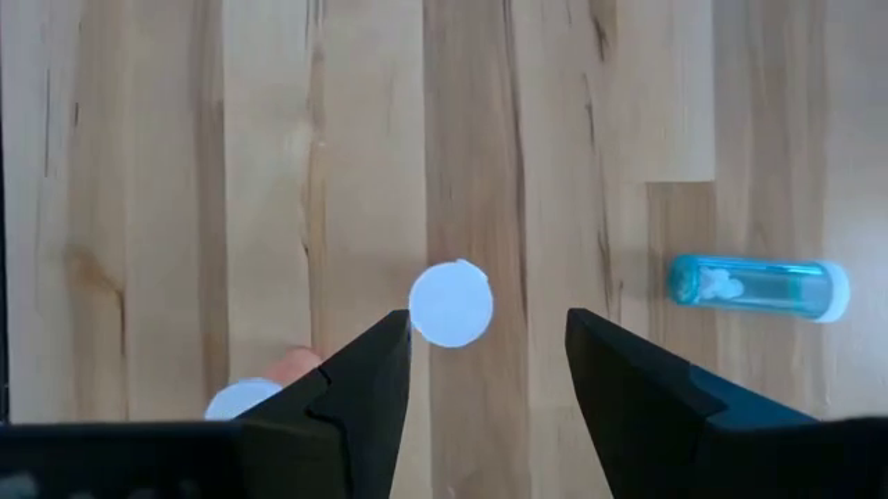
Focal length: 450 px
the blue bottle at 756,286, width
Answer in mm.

23 mm or so.

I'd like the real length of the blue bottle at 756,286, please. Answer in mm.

82 mm, roughly.

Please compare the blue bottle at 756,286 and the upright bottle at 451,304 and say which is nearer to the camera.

The upright bottle is the nearer one.

